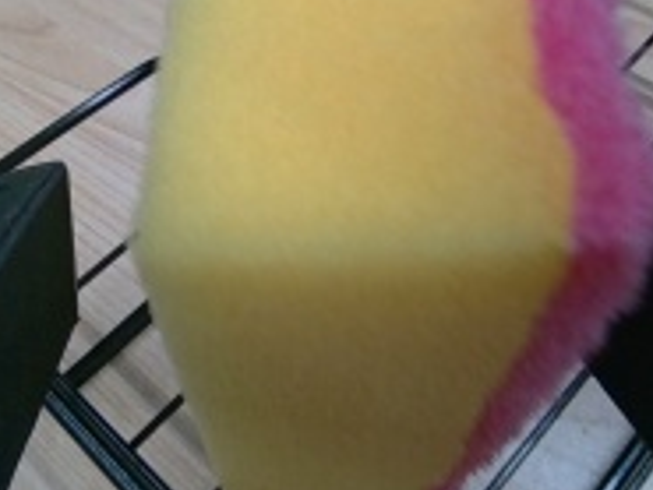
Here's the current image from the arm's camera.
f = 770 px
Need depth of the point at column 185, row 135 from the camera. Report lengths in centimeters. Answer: It's about 4.5 centimeters away.
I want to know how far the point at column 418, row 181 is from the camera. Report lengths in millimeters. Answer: About 42 millimeters from the camera.
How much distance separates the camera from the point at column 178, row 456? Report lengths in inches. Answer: Looks like 7.0 inches.
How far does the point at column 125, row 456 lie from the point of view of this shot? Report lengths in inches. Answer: I'd estimate 5.3 inches.
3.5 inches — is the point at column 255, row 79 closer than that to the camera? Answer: yes
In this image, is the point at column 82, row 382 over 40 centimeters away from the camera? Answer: no
